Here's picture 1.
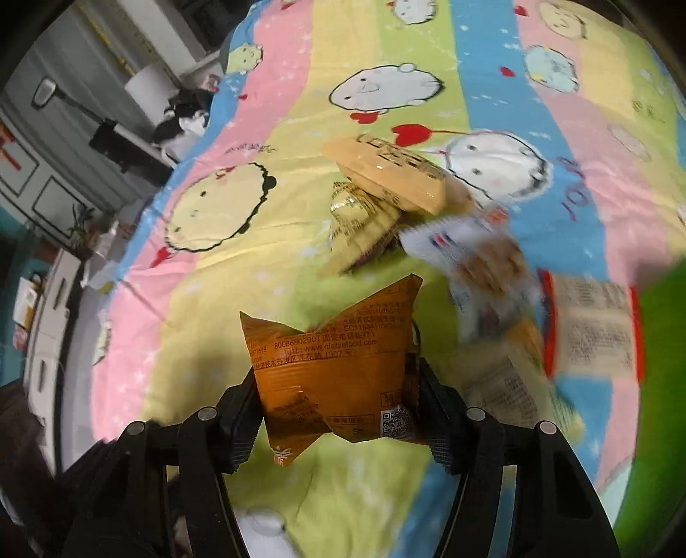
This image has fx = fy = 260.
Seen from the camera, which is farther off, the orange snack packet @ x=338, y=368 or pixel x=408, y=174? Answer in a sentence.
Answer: Ranking the orange snack packet @ x=338, y=368 and pixel x=408, y=174 by depth, the farther comes out as pixel x=408, y=174.
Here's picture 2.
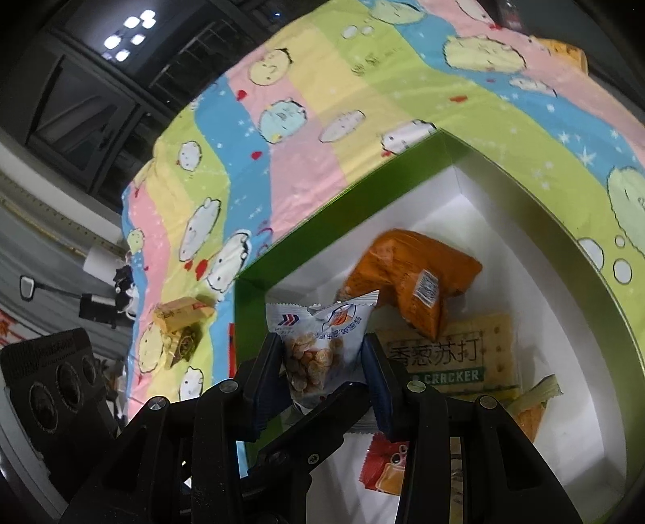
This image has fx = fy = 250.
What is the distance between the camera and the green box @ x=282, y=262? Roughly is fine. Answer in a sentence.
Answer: The estimated depth of the green box @ x=282, y=262 from the camera is 19 cm.
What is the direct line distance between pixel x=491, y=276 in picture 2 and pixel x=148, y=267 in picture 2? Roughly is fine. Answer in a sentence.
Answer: The vector from pixel x=491, y=276 in picture 2 to pixel x=148, y=267 in picture 2 has a length of 74 cm.
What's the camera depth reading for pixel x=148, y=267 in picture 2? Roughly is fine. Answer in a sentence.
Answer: Seen from the camera, pixel x=148, y=267 in picture 2 lies at a depth of 58 cm.
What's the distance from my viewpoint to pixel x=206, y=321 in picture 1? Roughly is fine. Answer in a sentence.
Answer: From the lens, pixel x=206, y=321 in picture 1 is about 20 cm away.
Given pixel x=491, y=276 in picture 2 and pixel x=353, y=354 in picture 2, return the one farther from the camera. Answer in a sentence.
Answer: When pixel x=491, y=276 in picture 2 and pixel x=353, y=354 in picture 2 are compared by camera distance, the farther is pixel x=491, y=276 in picture 2.
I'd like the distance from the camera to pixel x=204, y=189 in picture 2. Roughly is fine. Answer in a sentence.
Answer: As far as I can tell, pixel x=204, y=189 in picture 2 is 52 cm from the camera.
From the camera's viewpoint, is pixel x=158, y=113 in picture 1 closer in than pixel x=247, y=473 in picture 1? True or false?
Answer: False
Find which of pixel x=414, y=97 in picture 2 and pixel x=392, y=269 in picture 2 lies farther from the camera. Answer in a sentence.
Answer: Of pixel x=414, y=97 in picture 2 and pixel x=392, y=269 in picture 2, the more distant from the viewpoint is pixel x=414, y=97 in picture 2.
